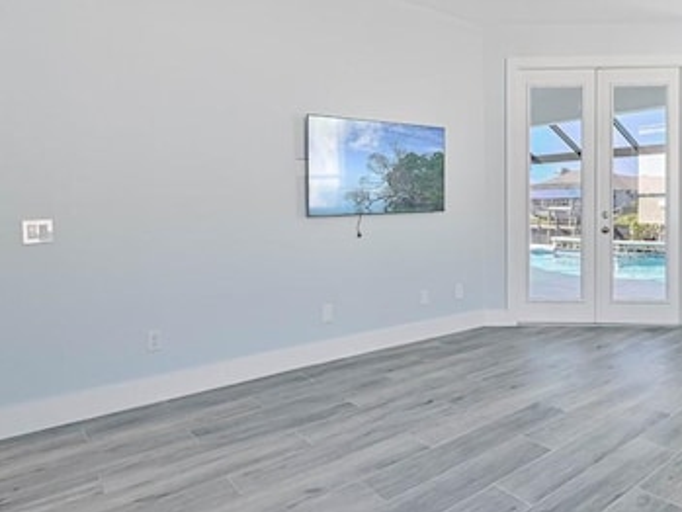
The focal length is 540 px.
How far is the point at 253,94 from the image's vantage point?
3.87 m

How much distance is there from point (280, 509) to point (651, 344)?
3.43m

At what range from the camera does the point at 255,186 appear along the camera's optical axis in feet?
12.9

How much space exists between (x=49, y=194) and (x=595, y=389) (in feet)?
11.4

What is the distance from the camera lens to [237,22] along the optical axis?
3.76 m

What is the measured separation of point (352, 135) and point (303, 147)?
1.39 feet

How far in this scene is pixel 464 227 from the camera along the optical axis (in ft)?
16.4

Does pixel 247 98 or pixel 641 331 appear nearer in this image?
pixel 247 98

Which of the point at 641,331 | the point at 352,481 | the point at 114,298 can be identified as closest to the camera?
the point at 352,481

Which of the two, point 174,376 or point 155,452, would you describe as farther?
point 174,376

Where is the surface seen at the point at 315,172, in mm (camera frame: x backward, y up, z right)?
(-4112, 641, -165)

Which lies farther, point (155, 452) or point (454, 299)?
point (454, 299)

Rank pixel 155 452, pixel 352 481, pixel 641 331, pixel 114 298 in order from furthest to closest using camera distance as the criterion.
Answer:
pixel 641 331
pixel 114 298
pixel 155 452
pixel 352 481

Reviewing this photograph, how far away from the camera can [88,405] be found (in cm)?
349

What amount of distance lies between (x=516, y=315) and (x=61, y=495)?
3.86 meters

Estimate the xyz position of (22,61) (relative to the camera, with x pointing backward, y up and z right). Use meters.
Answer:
(-3.19, 1.08, -1.69)

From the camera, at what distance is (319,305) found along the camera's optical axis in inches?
169

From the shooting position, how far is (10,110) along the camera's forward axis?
3.19 metres

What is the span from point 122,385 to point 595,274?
13.3 feet

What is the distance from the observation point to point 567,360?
3960 millimetres

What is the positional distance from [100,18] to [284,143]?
1.33 metres

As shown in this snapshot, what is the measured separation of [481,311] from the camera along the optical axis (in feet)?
16.9

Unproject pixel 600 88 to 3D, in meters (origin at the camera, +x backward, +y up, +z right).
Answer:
(-4.76, 1.63, 2.54)
